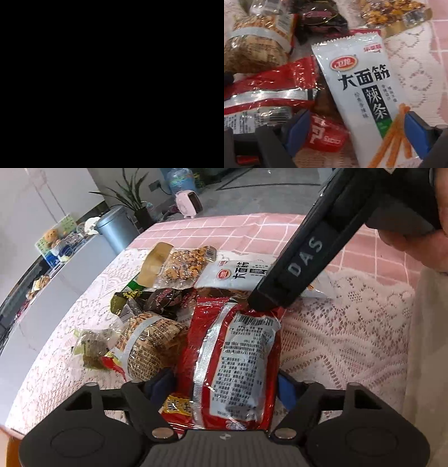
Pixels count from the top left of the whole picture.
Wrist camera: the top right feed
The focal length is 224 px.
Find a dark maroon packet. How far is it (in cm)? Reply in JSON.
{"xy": [318, 13], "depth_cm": 23.4}
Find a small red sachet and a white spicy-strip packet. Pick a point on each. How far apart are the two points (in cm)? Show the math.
Small red sachet: pixel (326, 137), depth ~ 15.9 cm
White spicy-strip packet: pixel (362, 88), depth ~ 17.0 cm
Offset across the image ~ 4.5 cm
Depth offset = 17.0 - 15.9 = 1.1 cm
Total distance = sqrt(offset across the image**2 + depth offset**2) = sqrt(4.5**2 + 1.1**2) = 4.6 cm
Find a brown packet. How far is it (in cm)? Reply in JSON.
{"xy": [258, 43], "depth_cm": 18.6}
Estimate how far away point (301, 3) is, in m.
0.238
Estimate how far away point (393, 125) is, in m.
0.167
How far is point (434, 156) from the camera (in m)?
0.073
